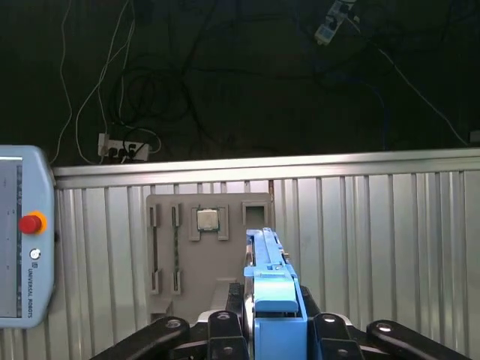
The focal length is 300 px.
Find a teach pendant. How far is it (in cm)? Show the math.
Pixel: (22, 240)
Edge pixels: (27, 145), (27, 328)
Apparent size = 328 - 145 = 183 px
Physical size ≈ 29.1 cm
Distance = focal length * physical size / apparent size = 300 * 29.1 / 183 = 47.7 cm
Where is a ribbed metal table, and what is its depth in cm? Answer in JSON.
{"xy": [375, 248], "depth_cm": 49.5}
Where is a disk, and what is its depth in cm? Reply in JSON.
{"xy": [269, 271], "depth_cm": 14.0}
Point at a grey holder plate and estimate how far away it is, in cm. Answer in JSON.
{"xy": [206, 256], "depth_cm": 49.0}
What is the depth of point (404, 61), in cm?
131.7
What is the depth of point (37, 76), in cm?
132.8
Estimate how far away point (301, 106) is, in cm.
131.6
